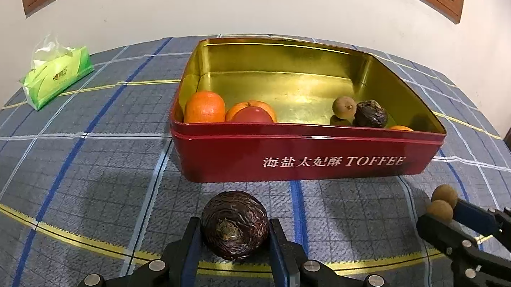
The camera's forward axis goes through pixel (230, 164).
(1) The camera defines the axes x right, y down, z forward. What's the position of the green tissue pack relative to it in millimetres?
Solution: -297, -172, 255
